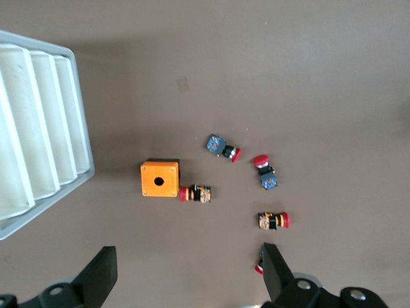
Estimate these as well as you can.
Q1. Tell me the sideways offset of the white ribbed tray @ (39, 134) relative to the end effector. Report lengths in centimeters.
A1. 28.9 to the left

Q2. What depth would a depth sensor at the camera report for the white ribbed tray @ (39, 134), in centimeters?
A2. 43.7

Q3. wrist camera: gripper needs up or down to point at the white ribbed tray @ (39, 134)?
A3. up

